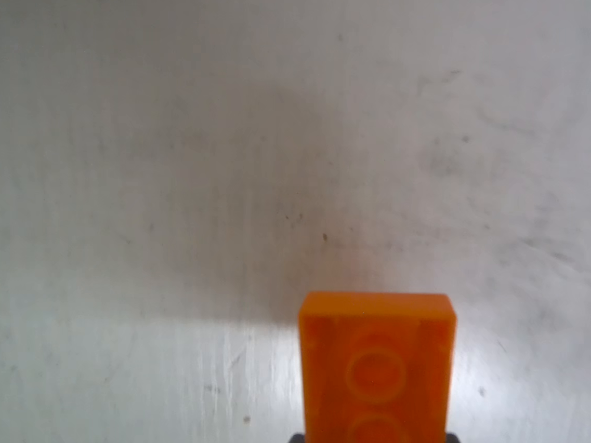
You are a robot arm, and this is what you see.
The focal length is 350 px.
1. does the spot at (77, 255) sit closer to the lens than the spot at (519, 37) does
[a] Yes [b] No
b
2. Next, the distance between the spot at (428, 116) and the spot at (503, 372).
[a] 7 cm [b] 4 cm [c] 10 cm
c
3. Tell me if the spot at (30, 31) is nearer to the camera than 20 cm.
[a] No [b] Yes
b
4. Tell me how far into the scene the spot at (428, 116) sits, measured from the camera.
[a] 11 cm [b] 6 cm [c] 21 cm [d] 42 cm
a
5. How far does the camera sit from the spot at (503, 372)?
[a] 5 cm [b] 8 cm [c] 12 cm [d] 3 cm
c
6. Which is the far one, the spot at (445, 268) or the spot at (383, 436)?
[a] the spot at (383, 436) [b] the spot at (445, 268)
b
